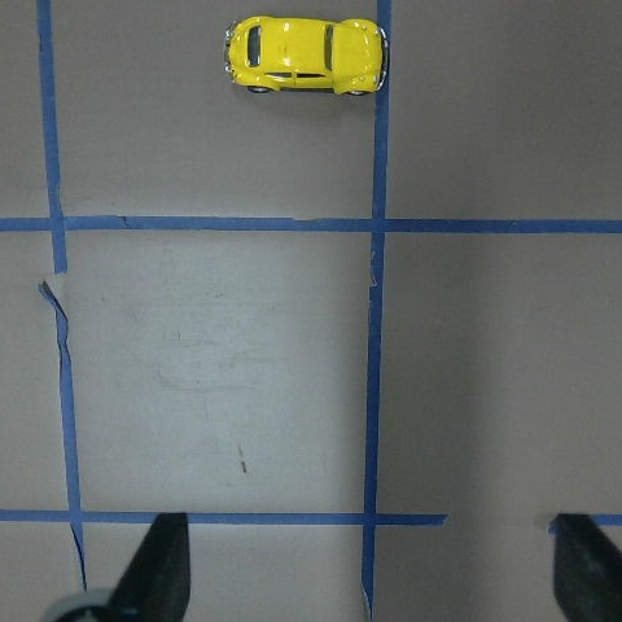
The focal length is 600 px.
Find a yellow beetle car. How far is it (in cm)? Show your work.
Pixel: (272, 52)
Opposite edges: (224, 53), (387, 56)
Span in the image = √((387 - 224)² + (56 - 53)²) = 163 px
Real span ≈ 11.4 cm
Distance from the camera = focal length · real span / span in the image = 600 · 11.4 / 163 = 42.0 cm
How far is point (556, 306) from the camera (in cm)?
46.3
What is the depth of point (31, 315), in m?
0.464
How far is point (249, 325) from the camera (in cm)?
46.6
